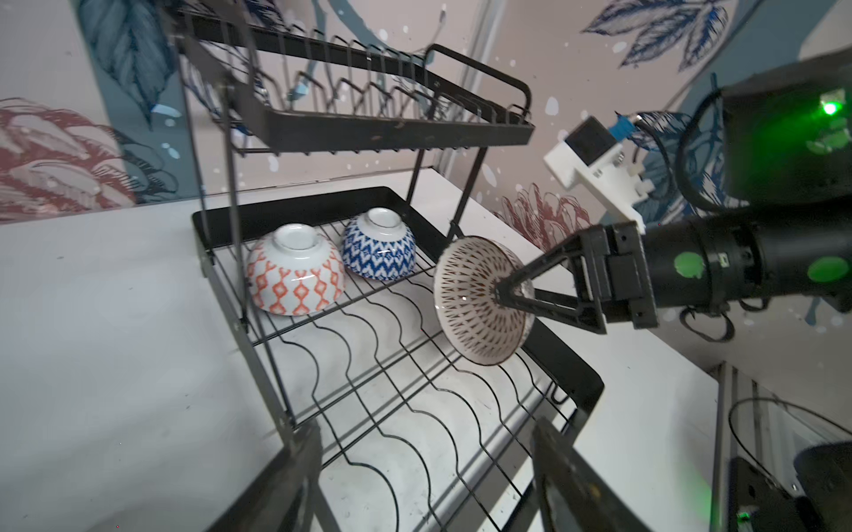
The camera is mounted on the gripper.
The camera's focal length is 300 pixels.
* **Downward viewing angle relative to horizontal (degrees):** 37
